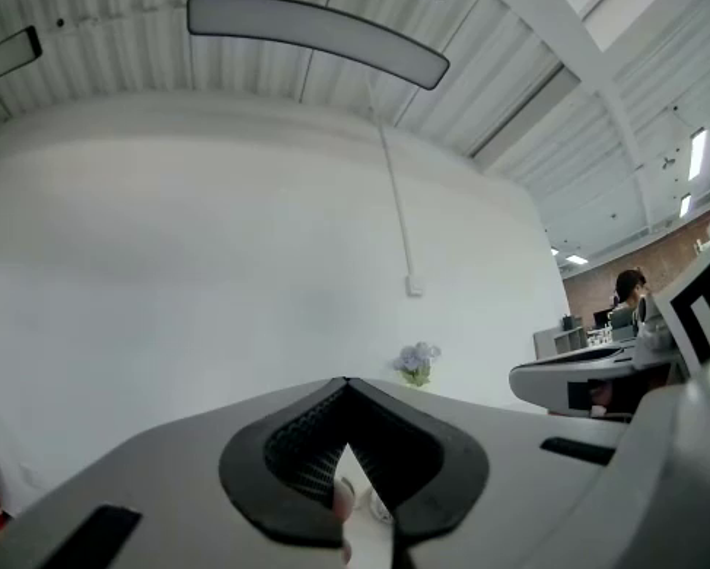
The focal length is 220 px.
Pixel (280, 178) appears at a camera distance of 94.2 cm.
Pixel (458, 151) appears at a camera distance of 168.0 cm.
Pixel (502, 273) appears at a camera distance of 135.8 cm.
